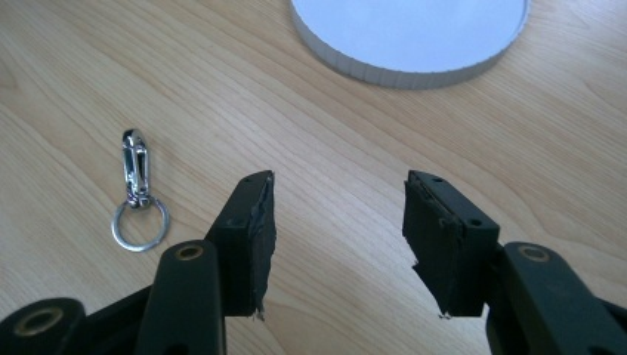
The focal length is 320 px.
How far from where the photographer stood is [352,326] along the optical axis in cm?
15.5

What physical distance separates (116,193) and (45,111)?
81 mm

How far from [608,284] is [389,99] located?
0.495 ft

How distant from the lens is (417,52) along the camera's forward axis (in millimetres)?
203

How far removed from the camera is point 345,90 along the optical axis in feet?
0.684

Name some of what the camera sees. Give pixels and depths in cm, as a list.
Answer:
- clip (136, 190): 16.7 cm

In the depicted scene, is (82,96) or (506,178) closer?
(506,178)

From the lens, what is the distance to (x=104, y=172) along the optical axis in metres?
0.188

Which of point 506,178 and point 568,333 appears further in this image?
point 506,178

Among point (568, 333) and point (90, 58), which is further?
point (90, 58)

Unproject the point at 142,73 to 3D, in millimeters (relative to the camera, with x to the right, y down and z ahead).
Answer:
(-115, -70, 215)

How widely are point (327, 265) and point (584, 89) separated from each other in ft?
0.664

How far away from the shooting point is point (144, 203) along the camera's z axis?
0.174 metres

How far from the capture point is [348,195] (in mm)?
181

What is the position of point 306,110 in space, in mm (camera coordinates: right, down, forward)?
(-4, -42, 203)

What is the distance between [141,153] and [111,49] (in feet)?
0.315

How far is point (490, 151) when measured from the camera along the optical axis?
0.191m

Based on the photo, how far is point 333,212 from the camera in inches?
6.98
